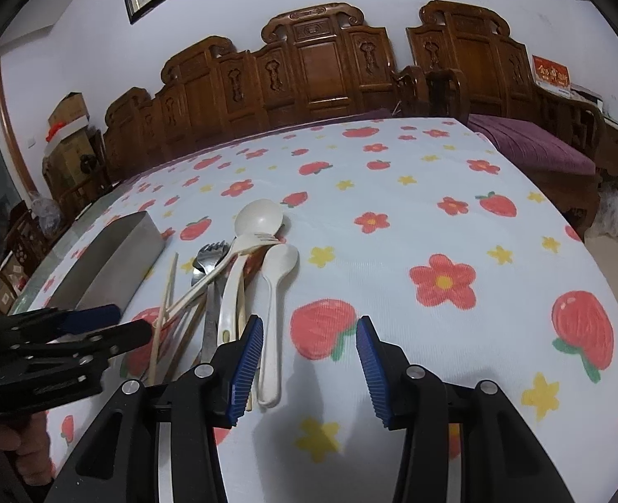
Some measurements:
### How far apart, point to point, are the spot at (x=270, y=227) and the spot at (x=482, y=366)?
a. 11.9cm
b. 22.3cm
b.

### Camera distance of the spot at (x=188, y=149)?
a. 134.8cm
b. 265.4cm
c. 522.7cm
a.

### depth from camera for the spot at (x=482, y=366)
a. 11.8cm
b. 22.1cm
a.

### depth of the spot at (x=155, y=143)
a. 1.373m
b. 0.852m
a.

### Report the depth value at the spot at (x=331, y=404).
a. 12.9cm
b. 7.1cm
a.

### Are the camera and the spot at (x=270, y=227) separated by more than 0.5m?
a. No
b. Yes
a.

